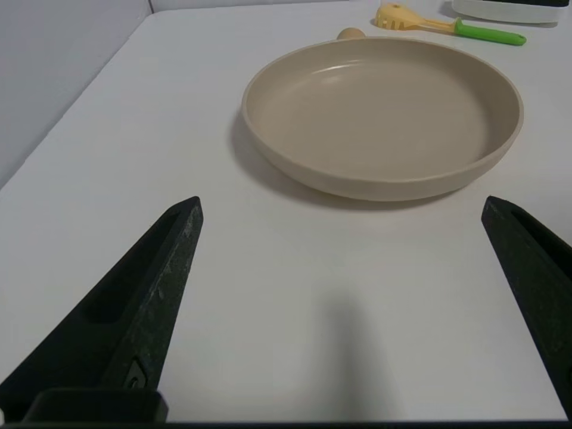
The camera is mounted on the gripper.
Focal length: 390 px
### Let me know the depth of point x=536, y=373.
175 millimetres

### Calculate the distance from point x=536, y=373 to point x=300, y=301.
121 millimetres

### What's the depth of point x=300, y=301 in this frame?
215 millimetres

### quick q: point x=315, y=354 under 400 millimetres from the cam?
yes

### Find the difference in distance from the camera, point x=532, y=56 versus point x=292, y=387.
201 millimetres

